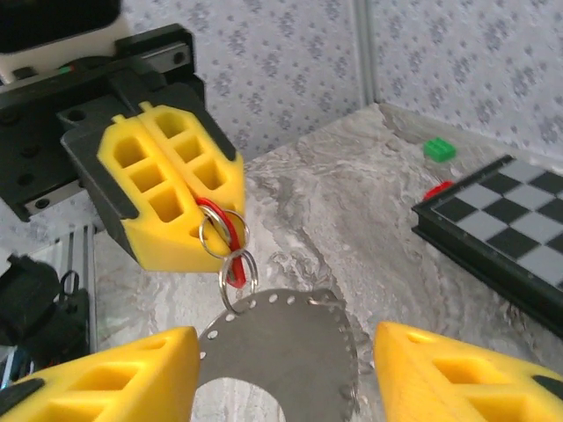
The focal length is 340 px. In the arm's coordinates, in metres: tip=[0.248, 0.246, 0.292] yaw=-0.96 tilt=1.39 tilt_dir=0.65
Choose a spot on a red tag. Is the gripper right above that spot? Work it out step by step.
Red tag: at (237, 273)
Where the gripper would land: below the image
Gap right in the image ≈ -0.022 m
Gap up in the image ≈ 0.041 m
Image right, in the arm's axes = (cos(yaw), sin(yaw)) = (cos(-0.96), sin(-0.96)) = (0.574, -0.819)
Image up, in the arm's axes = (-sin(yaw), cos(yaw)) = (0.819, 0.574)
Move = gap right × image right + gap up × image up = -0.022 × (0.574, -0.819) + 0.041 × (0.819, 0.574) = (0.021, 0.042) m
Target = tip + move = (0.248, 0.246) + (0.021, 0.042) = (0.269, 0.288) m
Length of the move = √(0.021² + 0.042²) = 0.047 m
Lined up (within 0.02 m)? 0.047 ≥ 0.02, so no
